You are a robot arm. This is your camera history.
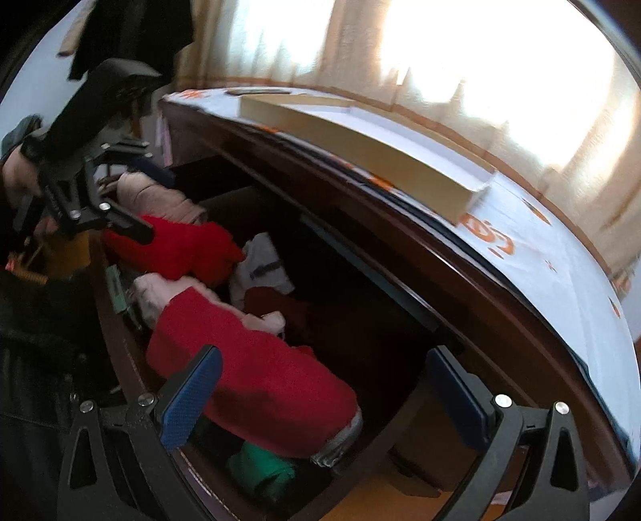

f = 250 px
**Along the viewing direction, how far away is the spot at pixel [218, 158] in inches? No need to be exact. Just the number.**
13

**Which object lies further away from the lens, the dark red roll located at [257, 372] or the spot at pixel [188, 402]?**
dark red roll located at [257, 372]

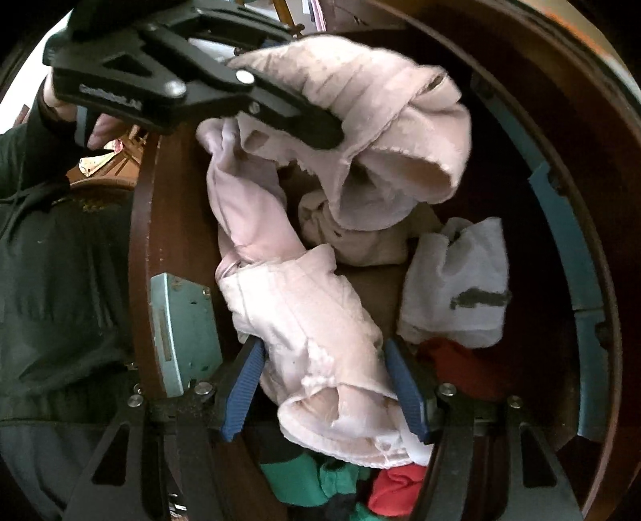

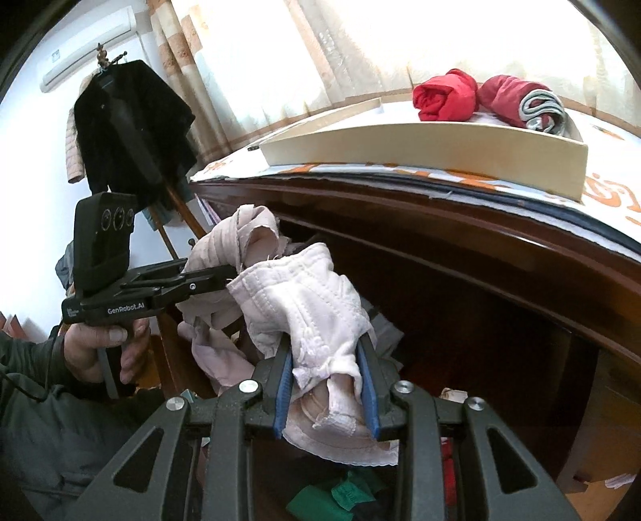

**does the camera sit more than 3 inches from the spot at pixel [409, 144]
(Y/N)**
Y.

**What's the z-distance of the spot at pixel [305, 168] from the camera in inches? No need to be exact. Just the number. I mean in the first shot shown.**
7

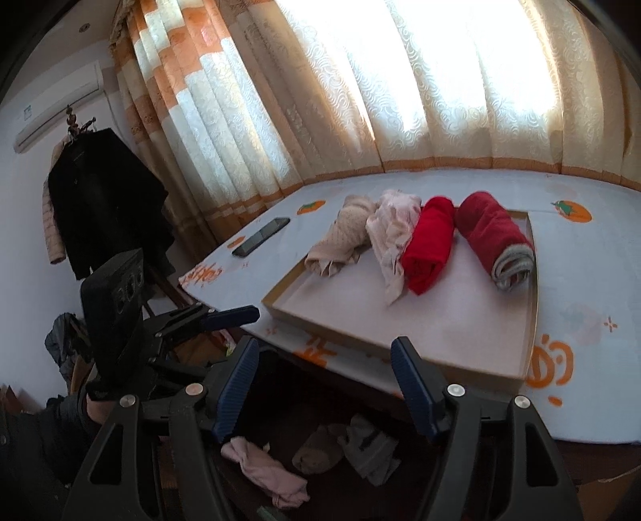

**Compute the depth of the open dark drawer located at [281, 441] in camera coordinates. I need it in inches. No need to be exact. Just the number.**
12

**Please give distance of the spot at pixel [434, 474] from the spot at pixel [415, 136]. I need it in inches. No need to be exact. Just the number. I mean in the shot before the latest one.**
5

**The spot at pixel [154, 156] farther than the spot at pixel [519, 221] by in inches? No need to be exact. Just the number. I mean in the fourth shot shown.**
37

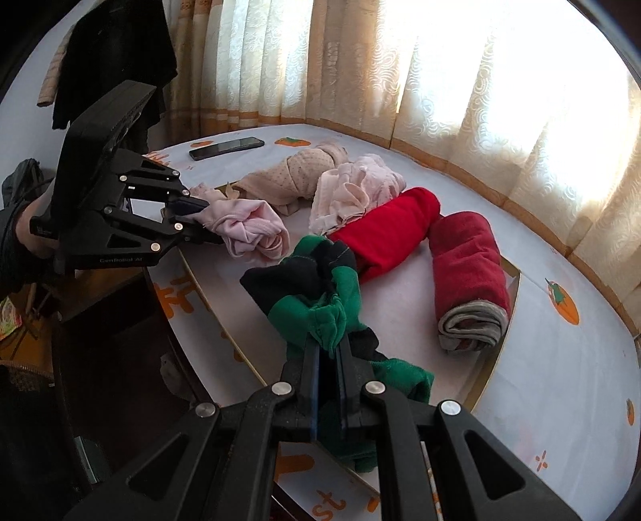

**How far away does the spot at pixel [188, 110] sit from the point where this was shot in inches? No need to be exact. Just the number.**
44

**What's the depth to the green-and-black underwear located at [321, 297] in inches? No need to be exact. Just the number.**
5

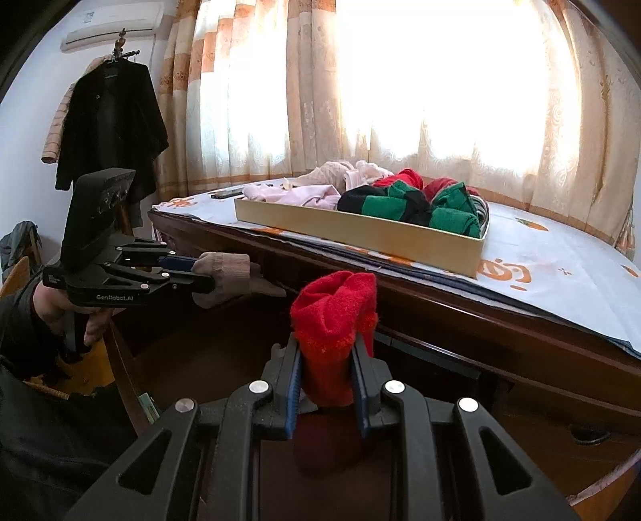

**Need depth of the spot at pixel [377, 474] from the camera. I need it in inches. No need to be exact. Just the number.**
6

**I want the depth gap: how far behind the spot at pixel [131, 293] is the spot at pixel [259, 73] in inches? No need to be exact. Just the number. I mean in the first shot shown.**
24

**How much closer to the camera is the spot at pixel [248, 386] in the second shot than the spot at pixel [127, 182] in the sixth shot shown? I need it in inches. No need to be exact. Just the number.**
3

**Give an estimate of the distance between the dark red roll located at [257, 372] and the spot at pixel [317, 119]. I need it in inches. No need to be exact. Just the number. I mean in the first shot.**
8

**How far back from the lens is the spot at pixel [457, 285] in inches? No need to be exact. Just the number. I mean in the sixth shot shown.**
6

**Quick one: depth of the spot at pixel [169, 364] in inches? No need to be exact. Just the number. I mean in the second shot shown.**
3

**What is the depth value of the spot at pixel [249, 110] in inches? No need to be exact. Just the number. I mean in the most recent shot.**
32

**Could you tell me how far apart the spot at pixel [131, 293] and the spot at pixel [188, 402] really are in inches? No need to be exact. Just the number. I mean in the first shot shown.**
7

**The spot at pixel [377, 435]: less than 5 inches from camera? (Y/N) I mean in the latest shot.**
Y.

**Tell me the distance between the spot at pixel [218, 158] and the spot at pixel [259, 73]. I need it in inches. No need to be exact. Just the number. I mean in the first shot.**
33

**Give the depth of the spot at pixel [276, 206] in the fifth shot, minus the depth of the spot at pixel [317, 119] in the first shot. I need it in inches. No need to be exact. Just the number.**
3

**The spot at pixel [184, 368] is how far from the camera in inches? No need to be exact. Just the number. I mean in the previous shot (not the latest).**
5

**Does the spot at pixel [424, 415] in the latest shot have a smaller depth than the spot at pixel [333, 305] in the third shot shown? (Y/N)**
Y.

